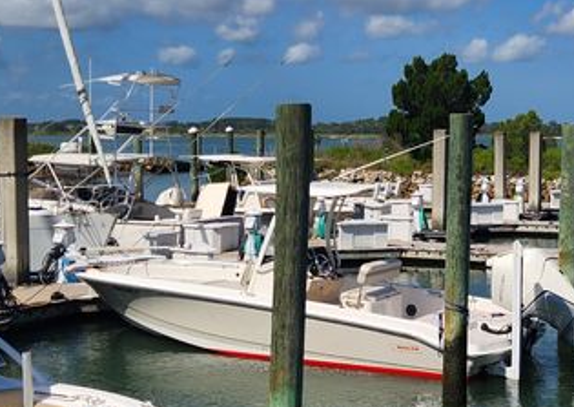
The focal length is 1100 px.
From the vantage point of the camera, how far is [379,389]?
15.6 metres

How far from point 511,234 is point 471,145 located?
65.2 feet

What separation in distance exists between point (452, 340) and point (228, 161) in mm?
14731

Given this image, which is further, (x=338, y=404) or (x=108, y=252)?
(x=108, y=252)

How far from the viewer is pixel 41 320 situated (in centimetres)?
1963

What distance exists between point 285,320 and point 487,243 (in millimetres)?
23300

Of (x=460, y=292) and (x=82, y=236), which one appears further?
(x=82, y=236)

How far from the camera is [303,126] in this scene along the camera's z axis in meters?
9.95

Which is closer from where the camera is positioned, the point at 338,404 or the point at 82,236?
the point at 338,404

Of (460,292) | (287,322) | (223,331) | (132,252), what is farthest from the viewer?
(132,252)

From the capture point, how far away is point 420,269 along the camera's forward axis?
27841 millimetres

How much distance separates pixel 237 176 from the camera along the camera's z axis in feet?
99.9

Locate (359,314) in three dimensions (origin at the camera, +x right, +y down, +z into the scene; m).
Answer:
(1.08, 1.64, 16.21)

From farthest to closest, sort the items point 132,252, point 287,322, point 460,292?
1. point 132,252
2. point 460,292
3. point 287,322

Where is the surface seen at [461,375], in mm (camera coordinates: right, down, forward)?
(2245, 2203, 14003)

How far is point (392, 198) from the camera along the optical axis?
36275 millimetres

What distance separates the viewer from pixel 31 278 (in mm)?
22106

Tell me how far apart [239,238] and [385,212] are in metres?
7.04

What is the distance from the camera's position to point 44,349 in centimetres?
1859

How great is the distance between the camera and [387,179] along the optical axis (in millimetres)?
47249

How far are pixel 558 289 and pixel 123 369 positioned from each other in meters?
6.86

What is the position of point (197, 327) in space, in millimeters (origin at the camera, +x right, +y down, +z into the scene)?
(-1436, 2005, 17960)

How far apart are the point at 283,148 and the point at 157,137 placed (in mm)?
21638
